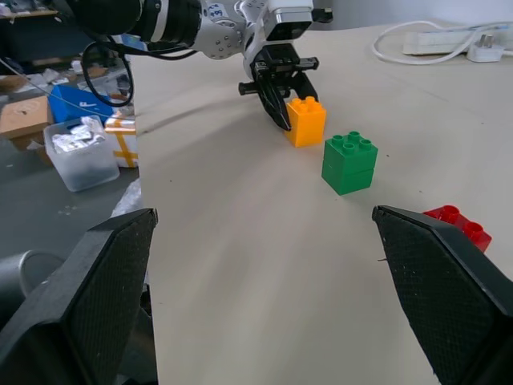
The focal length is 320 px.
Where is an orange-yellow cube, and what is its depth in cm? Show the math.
Position in the image: (307, 114)
Edges: (303, 146), (308, 97)
Apparent size = √((308 - 303)² + (146 - 97)²) = 49 px
Actual size ≈ 5.1 cm
Distance from the camera = focal length × actual size / apparent size = 320 × 5.1 / 49 = 33.3 cm
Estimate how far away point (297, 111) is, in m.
0.326
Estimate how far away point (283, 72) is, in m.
0.364
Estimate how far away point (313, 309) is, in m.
0.190
